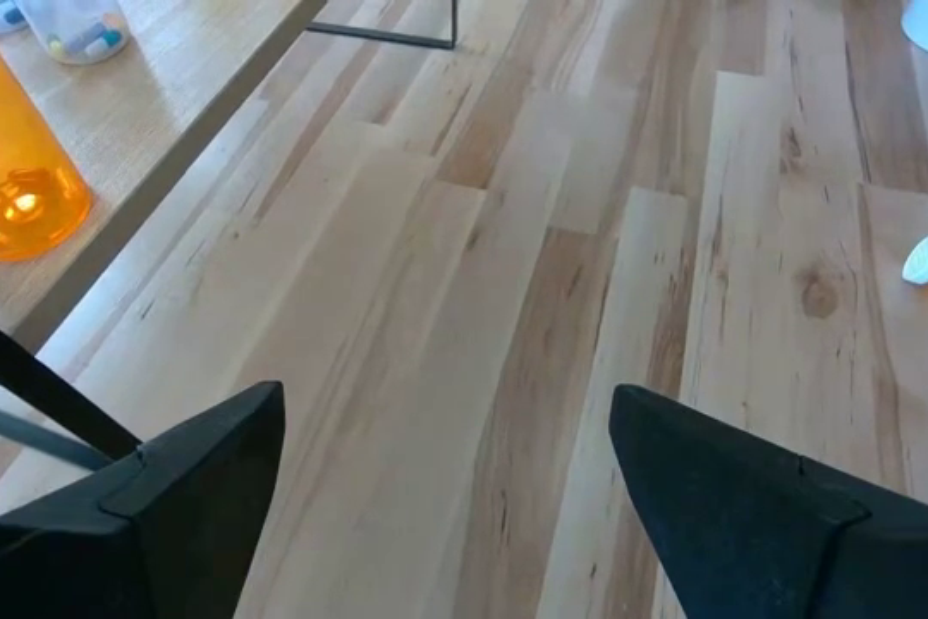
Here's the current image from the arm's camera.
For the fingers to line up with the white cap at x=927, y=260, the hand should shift 271 mm to the right.
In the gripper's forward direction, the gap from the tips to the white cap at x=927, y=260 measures 196 mm.
